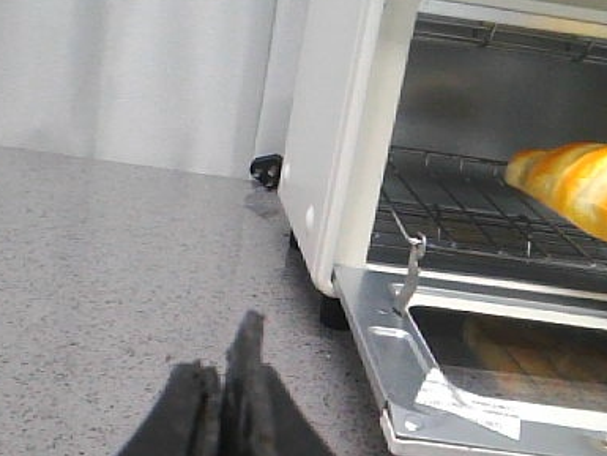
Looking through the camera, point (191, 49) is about 75 cm away.
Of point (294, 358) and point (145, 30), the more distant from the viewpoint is point (145, 30).
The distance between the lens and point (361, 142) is 40 cm.
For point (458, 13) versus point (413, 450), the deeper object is point (458, 13).
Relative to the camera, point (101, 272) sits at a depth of 47 cm.
